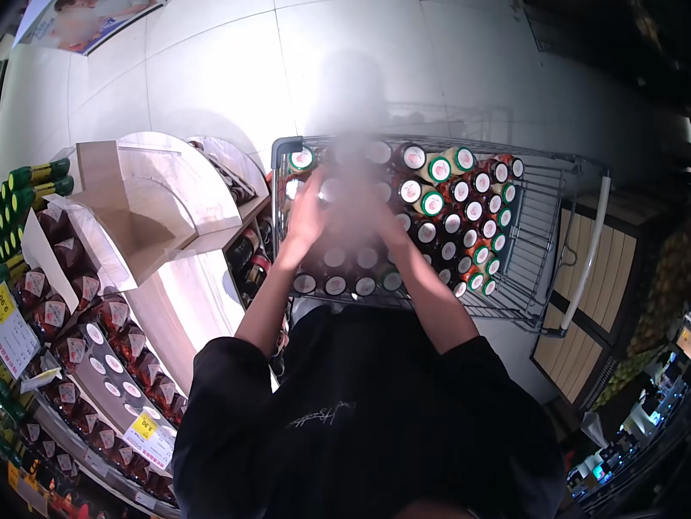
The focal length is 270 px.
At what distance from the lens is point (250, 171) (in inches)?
46.91

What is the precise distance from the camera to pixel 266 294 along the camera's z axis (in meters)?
0.406

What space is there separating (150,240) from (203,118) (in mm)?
827

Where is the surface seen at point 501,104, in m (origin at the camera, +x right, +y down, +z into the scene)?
(0.953, -0.942, 1.216)

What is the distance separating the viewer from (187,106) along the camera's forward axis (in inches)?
43.01

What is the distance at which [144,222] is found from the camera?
691 millimetres

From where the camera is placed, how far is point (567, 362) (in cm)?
155.9

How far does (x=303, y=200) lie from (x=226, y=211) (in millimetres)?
377

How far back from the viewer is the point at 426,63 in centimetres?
112.5

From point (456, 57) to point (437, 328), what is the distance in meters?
1.522

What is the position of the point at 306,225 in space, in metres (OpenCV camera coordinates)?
(-0.067, -0.057, 0.448)

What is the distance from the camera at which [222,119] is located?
1158 mm

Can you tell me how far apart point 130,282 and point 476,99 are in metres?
1.744

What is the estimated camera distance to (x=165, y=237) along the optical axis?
72.8cm

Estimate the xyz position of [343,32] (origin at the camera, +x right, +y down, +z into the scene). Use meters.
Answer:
(-0.014, -1.192, 1.026)

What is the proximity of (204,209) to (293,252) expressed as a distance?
44.4cm

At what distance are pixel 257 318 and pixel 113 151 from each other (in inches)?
30.65

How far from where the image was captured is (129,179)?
0.624m
